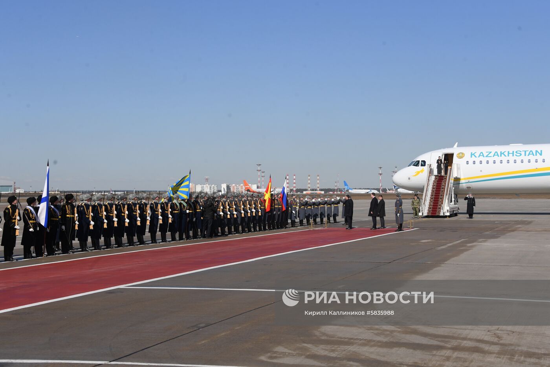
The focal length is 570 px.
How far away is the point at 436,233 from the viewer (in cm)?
2306

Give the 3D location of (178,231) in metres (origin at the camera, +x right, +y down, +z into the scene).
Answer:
(-3.66, 1.80, 21.61)

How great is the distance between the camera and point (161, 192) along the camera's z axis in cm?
2186

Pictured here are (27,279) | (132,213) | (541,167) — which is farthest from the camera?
(541,167)

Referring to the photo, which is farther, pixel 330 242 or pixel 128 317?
pixel 330 242

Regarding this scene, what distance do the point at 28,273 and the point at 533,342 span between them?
10.5 meters

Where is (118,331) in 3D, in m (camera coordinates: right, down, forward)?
(-1.98, 1.86, 7.22)

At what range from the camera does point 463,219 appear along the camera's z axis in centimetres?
3262

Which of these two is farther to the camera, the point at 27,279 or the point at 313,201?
the point at 313,201

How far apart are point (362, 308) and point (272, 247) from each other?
31.9ft

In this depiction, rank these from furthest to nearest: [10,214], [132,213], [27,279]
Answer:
1. [132,213]
2. [10,214]
3. [27,279]

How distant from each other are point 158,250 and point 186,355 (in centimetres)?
1173

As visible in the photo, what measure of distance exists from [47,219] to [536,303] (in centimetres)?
1265

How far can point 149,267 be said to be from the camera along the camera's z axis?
13547 millimetres

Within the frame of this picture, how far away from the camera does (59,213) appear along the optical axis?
56.4 feet

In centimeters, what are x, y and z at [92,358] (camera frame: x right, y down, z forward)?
(-191, 184, 600)

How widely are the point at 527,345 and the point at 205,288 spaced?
19.1ft

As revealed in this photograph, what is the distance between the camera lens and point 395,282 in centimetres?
1072

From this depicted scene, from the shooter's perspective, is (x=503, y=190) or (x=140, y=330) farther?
(x=503, y=190)

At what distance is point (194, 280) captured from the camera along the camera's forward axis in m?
11.5

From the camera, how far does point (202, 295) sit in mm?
9688

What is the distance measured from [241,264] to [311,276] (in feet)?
9.14

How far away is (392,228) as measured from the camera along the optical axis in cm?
2589
